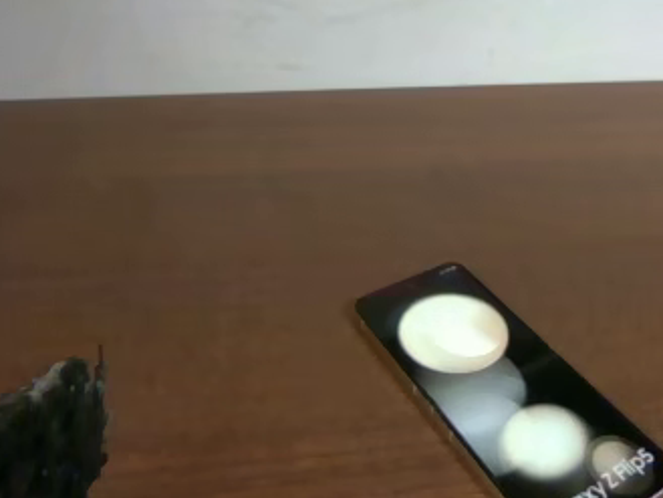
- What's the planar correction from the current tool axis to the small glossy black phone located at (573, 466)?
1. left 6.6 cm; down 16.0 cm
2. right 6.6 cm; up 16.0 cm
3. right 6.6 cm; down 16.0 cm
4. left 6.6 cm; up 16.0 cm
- 3
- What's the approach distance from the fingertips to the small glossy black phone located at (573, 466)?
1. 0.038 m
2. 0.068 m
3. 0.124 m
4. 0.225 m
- 3
